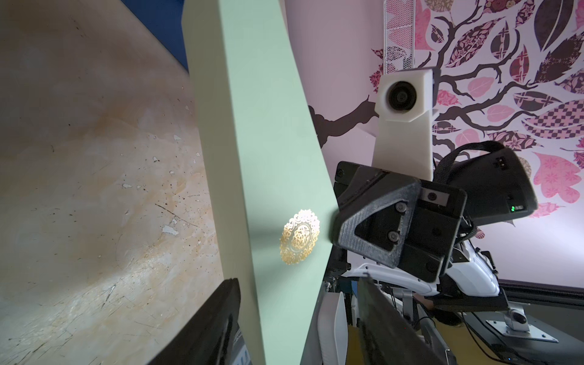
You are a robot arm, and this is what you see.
Estimate the true distance between pixel [349, 129] and the light green envelope at [269, 142]. No need to be exact. Use a full sentence.
The real-world distance between pixel [349, 129] and the light green envelope at [269, 142] is approximately 66 cm.
Can you tell how far pixel [471, 45] is from the camera? No need to be exact. Use a full sentence.
The camera is separated from pixel [471, 45] by 55 cm.
How far does the camera sit from the light green envelope at [269, 142]? No need to be exact. Use a full sentence.
The picture puts the light green envelope at [269, 142] at a depth of 8 cm.
